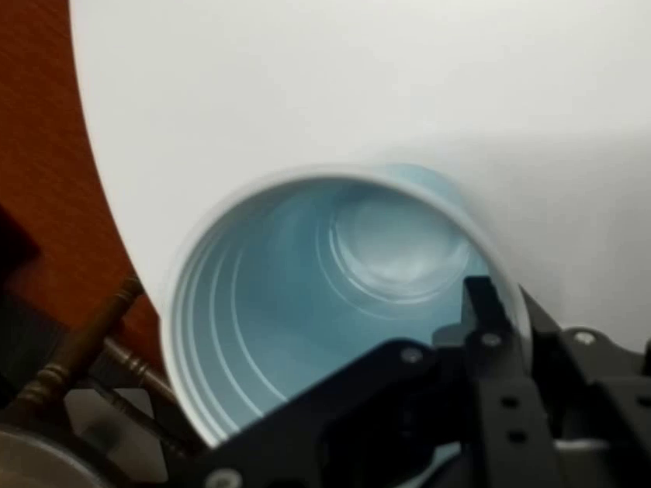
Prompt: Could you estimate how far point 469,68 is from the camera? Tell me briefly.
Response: I'd estimate 244 mm.

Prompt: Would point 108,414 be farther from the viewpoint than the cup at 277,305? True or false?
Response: true

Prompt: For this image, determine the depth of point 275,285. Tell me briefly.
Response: Maybe 222 mm.

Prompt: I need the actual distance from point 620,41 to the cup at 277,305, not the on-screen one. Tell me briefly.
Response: Straight line: 177 mm.

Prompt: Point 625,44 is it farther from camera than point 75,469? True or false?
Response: false

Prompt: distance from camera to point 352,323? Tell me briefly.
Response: It's about 241 mm away.

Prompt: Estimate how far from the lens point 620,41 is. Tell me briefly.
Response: Somewhere near 226 mm.

